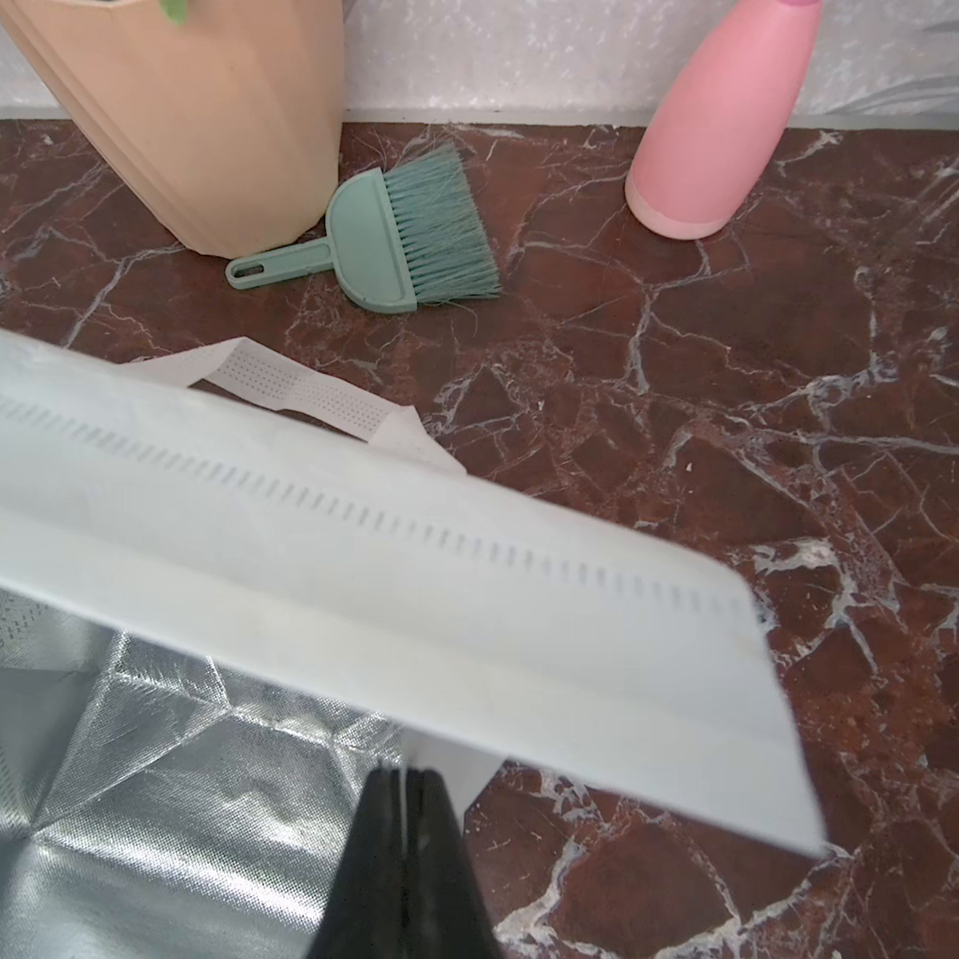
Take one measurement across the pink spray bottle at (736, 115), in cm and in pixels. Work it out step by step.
Real size ≈ 7.4 cm
Edges: (674, 83), (780, 138)
Size in the image = √((780 - 674)² + (138 - 83)²) = 119 px
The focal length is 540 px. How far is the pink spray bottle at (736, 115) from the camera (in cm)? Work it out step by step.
Distance from the camera = focal length × real size / size in the image = 540 × 7.4 / 119 = 33.6 cm
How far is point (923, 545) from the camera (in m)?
0.336
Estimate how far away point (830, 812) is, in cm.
29.5
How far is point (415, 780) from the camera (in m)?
0.088
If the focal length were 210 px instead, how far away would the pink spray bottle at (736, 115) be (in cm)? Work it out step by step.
Distance from the camera = focal length × real size / size in the image = 210 × 7.4 / 119 = 13.1 cm
